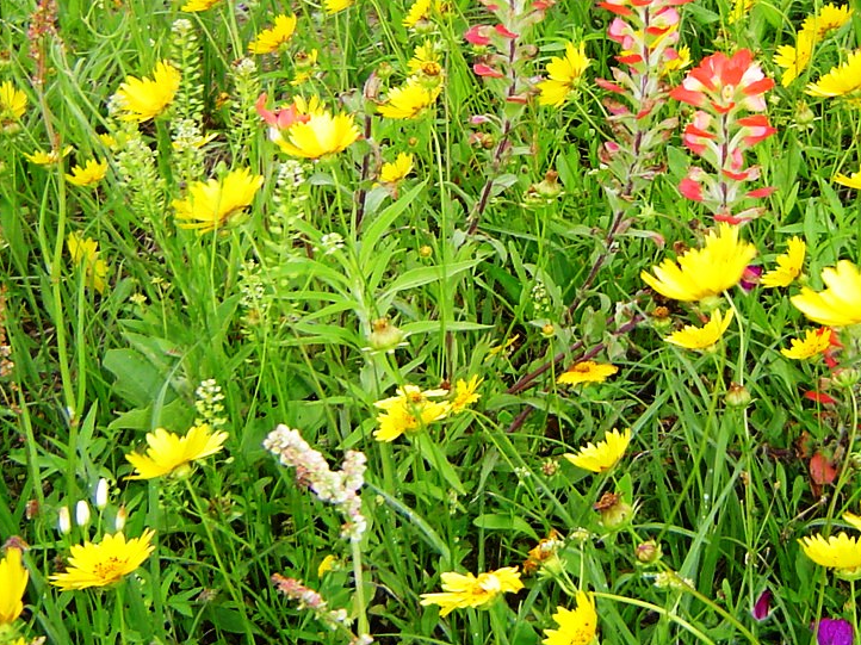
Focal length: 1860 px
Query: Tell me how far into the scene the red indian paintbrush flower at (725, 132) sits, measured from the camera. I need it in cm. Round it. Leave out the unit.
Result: 87
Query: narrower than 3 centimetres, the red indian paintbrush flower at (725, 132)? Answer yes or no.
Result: No
